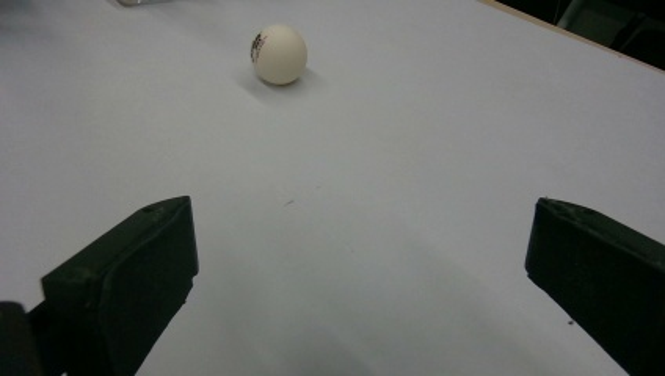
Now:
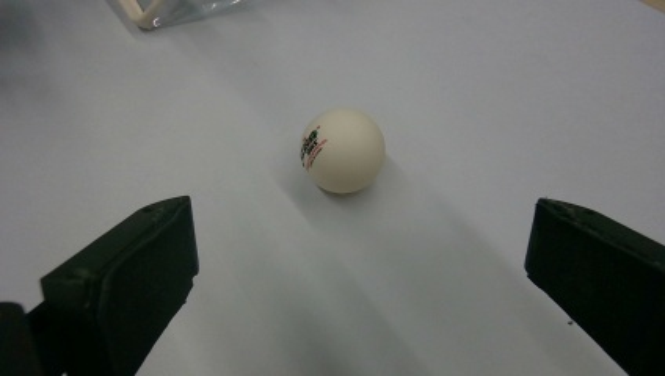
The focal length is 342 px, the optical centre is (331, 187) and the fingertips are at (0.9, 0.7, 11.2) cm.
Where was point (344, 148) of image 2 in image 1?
[279, 43]
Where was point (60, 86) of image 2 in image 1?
[60, 34]
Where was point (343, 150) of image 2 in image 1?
[279, 45]
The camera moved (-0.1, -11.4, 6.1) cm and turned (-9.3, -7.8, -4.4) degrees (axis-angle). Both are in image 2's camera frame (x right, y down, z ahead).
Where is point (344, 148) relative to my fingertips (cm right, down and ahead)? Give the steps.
In image 1: (279, 43)
Lens distortion: small
With the camera's turn undone = (279, 43) rotated by (9.3, 7.8, 4.4) degrees = (338, -28)
Disparity in y = -28 − 148 = -176 px
Pixels from centre = -28 − 187 = -215 px
Depth = (focal length × move down − pixels from centre × move ahead) ÷ disparity = (342 × (-11.4) − (-215) × 6.1) ÷ (-176) = (-3898.8 − (-1311.5)) ÷ (-176) = -2587.3 ÷ (-176) = 14.7 cm
Right of the camera = (x − centre x) × depth ÷ focal length = (344 − 331) × 14.7 ÷ 342 = 0.6 cm
Down from the camera = (y − centre y) × depth ÷ focal length = (148 − 187) × 14.7 ÷ 342 = -1.7 cm
From the fingertips = (right, down, depth) − fingertips = (0.6, -1.7, 14.7) − (0.9, 0.7, 11.2) = (-0.3, -2.4, 3.5) cm
Is that point where the fingertips would close? no
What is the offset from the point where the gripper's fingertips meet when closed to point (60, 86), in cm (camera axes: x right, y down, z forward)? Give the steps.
In image 1: (60, 34)
Lens distortion: small
With the camera's turn undone = (60, 34) rotated by (9.3, 7.8, 4.4) degrees = (123, -39)
Disparity in y = -39 − 86 = -125 px
Pixels from centre = -39 − 187 = -226 px
Depth = (focal length × move down − pixels from centre × move ahead) ÷ disparity = (342 × (-11.4) − (-226) × 6.1) ÷ (-125) = (-3898.8 − (-1378.6)) ÷ (-125) = -2520.2 ÷ (-125) = 20.2 cm
Right of the camera ≈ -16.2 cm
Down from the camera ≈ -6.0 cm
From the fingertips = (right, down, depth) − fingertips = (-16.2, -6.0, 20.2) − (0.9, 0.7, 11.2) = (-17.1, -6.7, 9.0) cm
Is that point where the fingertips would close? no
